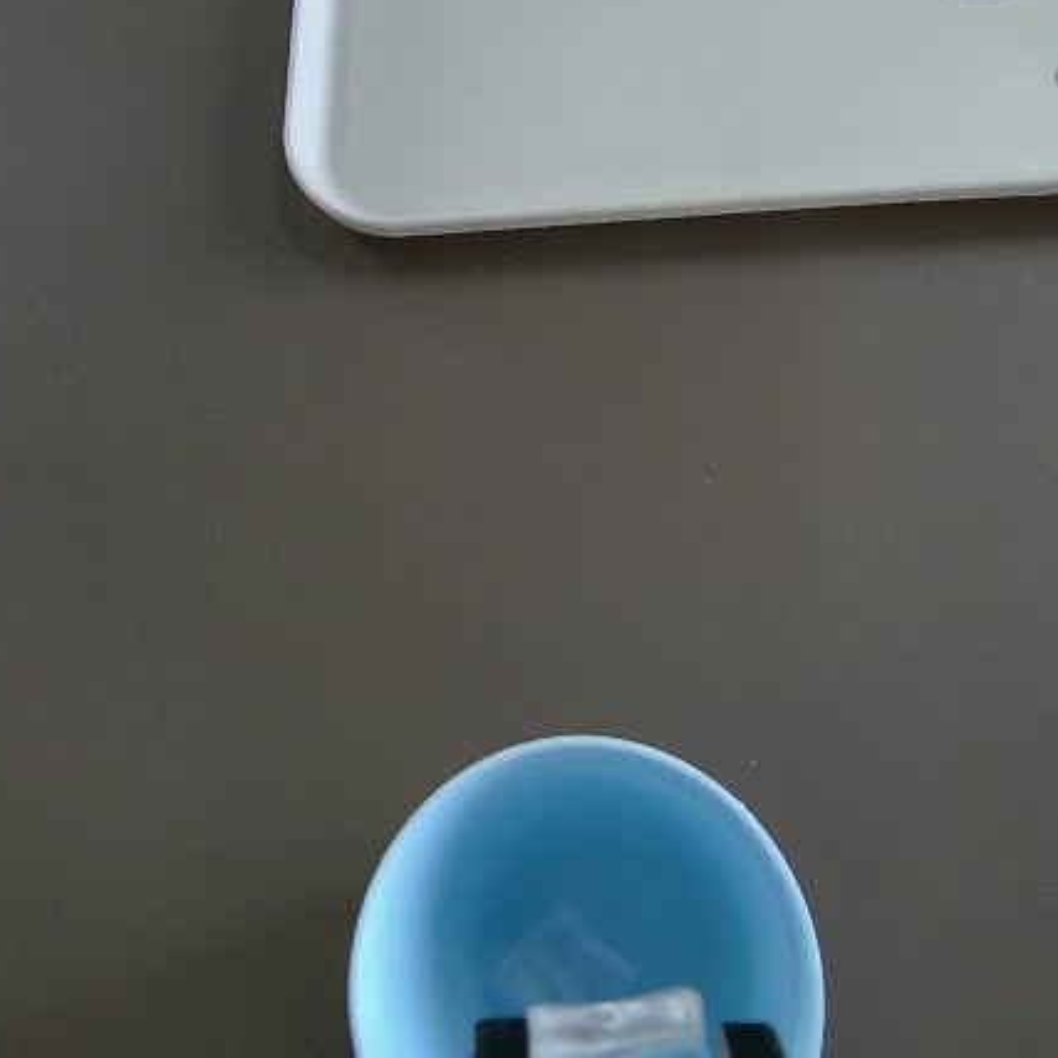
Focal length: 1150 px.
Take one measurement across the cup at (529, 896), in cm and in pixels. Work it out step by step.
Real size ≈ 7.3 cm
Edge pixels: (365, 896), (804, 896)
Apparent size = 804 − 365 = 439 px
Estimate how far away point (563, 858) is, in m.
0.248
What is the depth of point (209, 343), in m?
0.326
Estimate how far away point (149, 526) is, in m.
0.310
